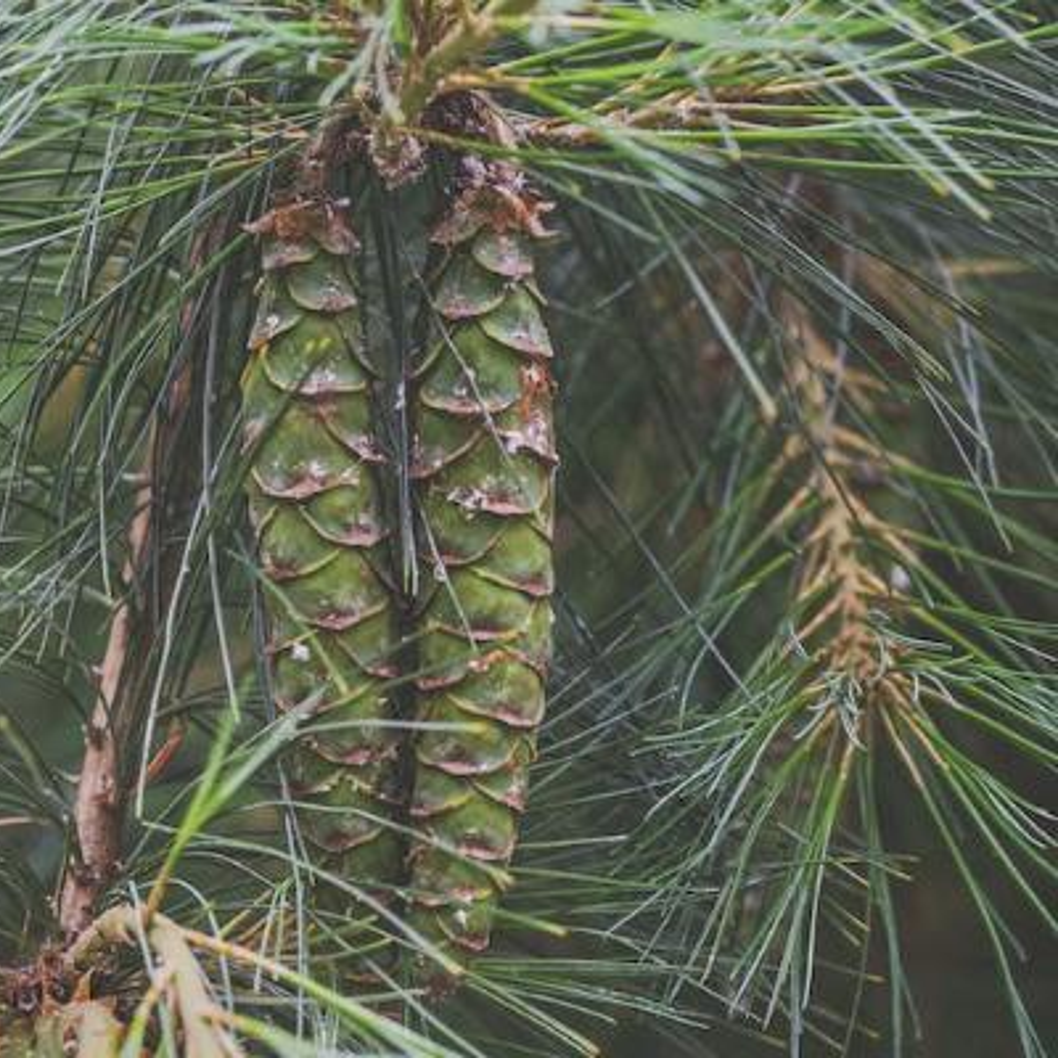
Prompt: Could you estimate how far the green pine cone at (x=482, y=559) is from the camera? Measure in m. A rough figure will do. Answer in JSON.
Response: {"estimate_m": 0.53}

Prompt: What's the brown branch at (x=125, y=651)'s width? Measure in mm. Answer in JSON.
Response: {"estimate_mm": 9}

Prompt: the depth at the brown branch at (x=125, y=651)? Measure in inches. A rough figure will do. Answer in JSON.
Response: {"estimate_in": 24}

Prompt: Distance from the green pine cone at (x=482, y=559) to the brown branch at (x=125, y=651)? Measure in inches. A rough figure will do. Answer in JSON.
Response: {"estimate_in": 4}

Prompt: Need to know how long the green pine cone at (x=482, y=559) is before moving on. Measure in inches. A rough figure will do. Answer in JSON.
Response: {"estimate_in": 6}

